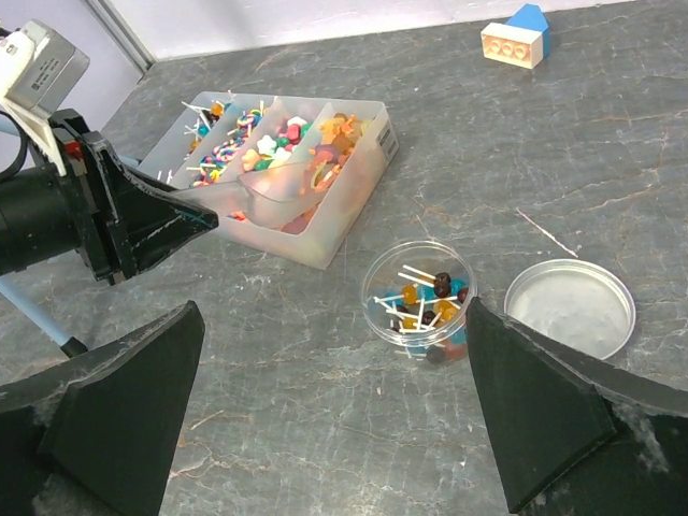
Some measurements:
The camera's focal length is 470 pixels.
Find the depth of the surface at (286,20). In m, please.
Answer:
Estimated at 0.713 m.
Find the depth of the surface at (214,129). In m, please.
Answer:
Estimated at 0.557 m.
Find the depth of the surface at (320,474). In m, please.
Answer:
Estimated at 0.339 m.
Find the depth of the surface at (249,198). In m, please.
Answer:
Estimated at 0.392 m.
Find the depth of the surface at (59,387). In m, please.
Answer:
Estimated at 0.079 m.
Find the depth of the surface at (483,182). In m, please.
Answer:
Estimated at 0.435 m.
